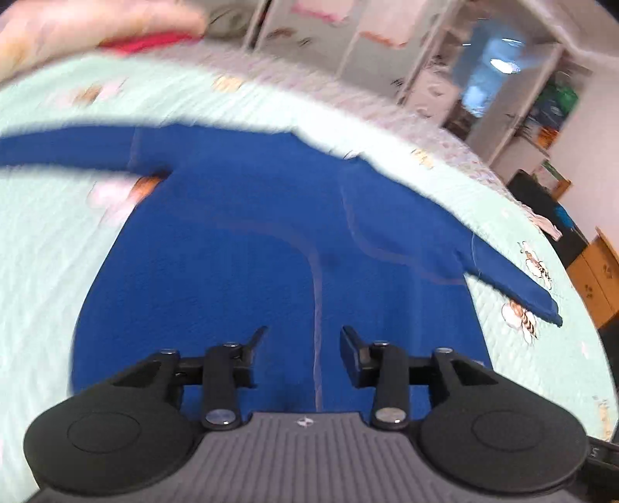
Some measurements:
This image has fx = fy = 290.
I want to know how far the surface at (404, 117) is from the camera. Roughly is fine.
115 centimeters
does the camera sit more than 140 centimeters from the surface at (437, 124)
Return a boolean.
True
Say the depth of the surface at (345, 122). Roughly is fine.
73 centimeters
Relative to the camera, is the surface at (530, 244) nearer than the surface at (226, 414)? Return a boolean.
False
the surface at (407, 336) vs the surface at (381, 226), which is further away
The surface at (381, 226)
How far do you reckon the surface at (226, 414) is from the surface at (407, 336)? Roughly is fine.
24 centimeters
